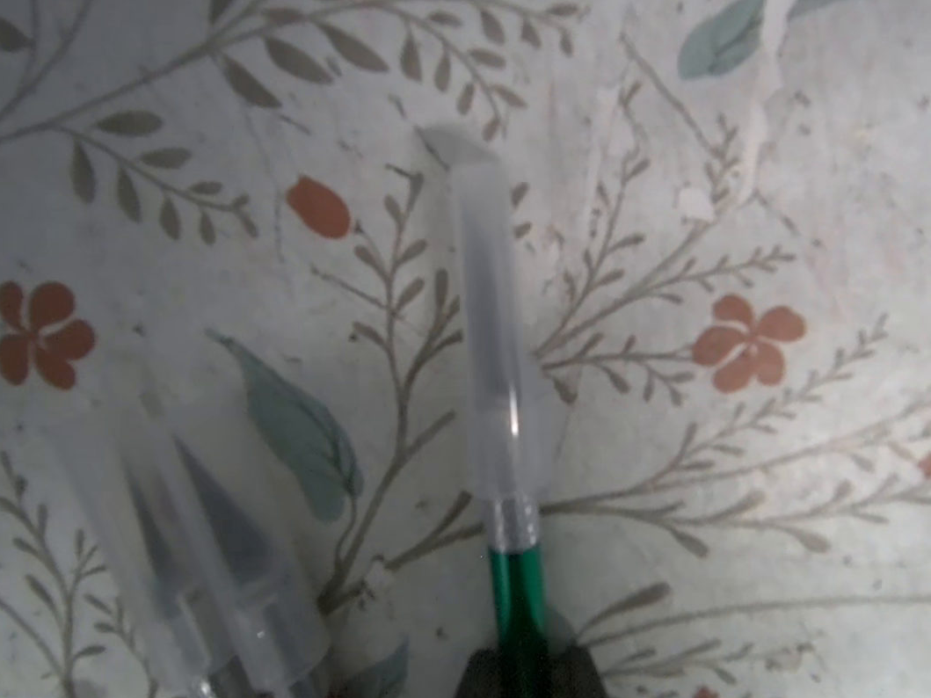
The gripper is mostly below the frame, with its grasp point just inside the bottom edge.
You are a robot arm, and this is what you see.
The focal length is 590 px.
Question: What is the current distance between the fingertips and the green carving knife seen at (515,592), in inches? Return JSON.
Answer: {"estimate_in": 0.8}

